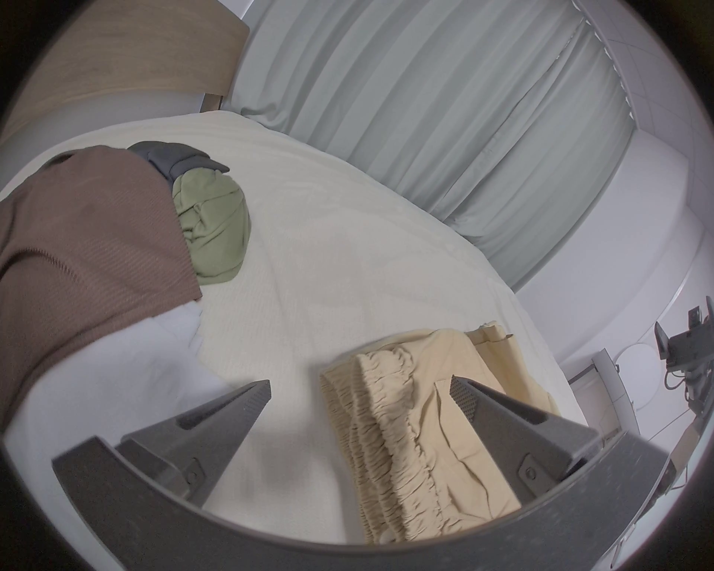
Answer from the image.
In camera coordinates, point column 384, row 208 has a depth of 0.573m.
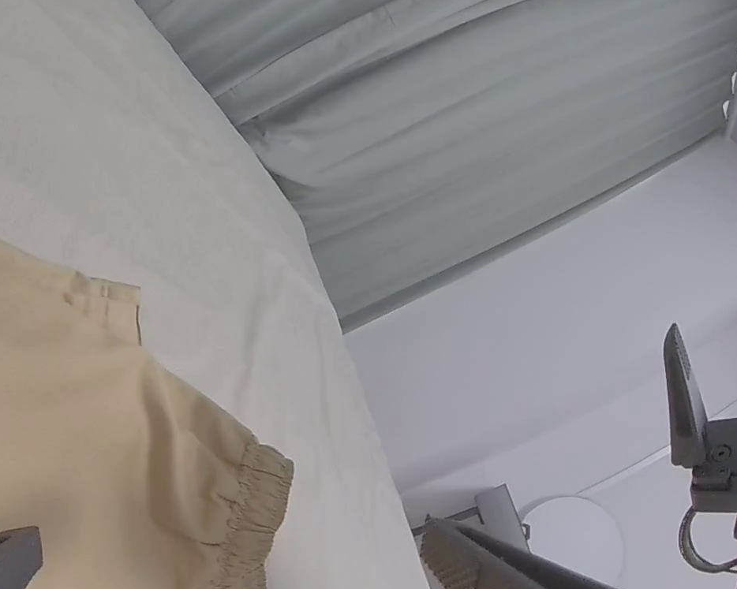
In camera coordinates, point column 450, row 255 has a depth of 2.029m.
